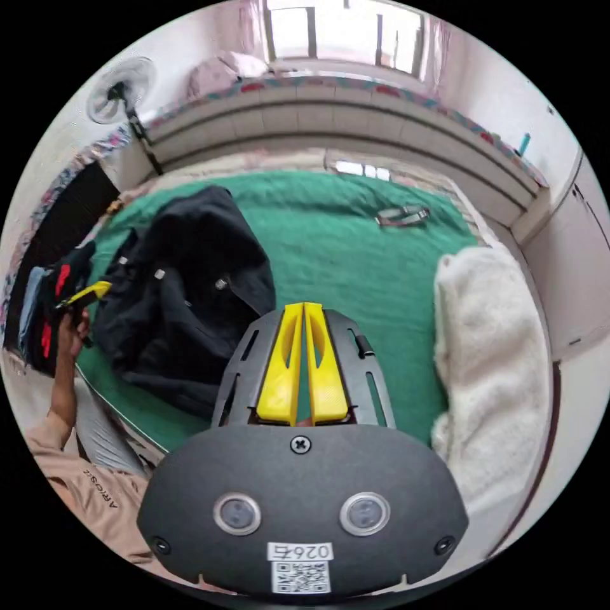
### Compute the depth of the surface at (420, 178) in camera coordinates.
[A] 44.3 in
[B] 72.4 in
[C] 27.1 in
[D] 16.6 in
D

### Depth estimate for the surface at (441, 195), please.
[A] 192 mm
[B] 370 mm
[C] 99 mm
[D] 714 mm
B

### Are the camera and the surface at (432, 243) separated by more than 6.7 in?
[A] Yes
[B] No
A

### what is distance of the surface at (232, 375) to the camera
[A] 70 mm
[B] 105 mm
A

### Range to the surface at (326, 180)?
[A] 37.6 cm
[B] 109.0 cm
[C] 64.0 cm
A

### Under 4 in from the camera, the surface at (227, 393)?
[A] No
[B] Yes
B

